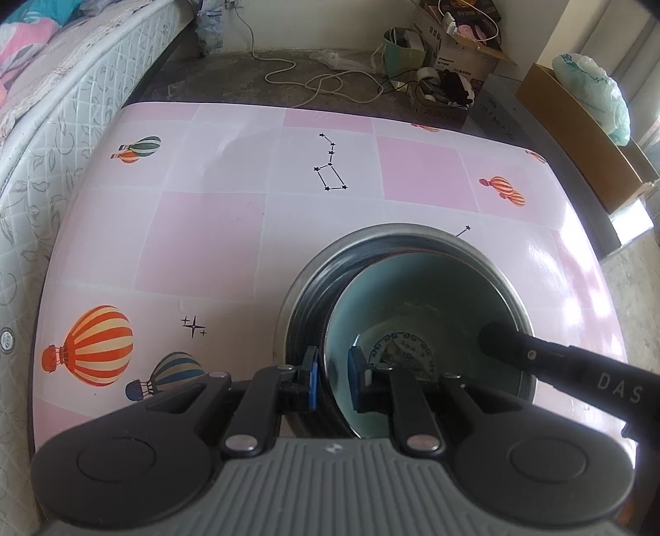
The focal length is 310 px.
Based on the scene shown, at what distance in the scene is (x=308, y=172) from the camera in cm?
26.5

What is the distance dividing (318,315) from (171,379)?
0.112 m

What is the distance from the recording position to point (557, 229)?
29.2 cm

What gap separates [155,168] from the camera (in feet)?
0.813

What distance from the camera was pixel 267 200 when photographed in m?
0.248

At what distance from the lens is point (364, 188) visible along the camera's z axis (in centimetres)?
26.5

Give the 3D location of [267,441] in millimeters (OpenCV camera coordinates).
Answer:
(-14, 35, 61)

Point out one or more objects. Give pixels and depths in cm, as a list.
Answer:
- steel bowl [371,235]: 18.1 cm

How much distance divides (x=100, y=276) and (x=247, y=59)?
142.5 centimetres

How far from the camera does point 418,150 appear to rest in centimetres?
30.0

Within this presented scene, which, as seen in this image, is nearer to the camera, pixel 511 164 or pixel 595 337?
pixel 595 337

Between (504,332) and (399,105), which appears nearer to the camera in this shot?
(504,332)

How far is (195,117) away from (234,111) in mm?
46

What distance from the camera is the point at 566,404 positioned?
209 millimetres

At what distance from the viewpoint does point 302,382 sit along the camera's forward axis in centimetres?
10.1

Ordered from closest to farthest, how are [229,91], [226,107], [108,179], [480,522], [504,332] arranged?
[480,522]
[504,332]
[108,179]
[226,107]
[229,91]

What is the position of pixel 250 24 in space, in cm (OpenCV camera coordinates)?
(-39.5, -124.2, 105.7)

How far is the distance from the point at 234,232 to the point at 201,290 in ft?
0.175
